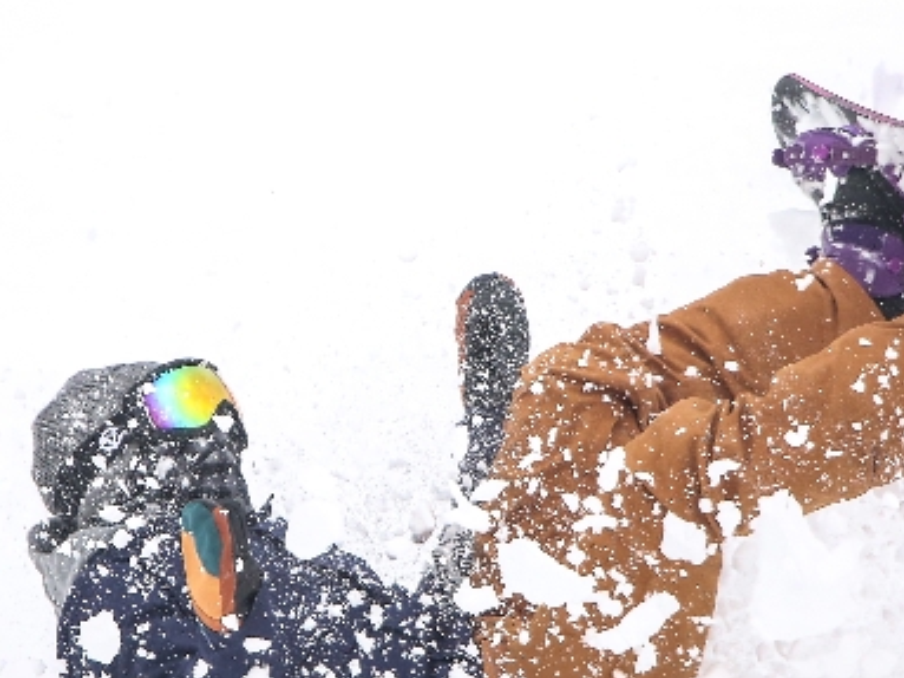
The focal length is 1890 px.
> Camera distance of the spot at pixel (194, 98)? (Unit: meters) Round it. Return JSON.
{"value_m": 3.1}
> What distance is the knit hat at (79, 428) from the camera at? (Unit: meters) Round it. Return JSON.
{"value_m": 2.4}
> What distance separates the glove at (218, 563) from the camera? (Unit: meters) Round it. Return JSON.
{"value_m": 2.2}
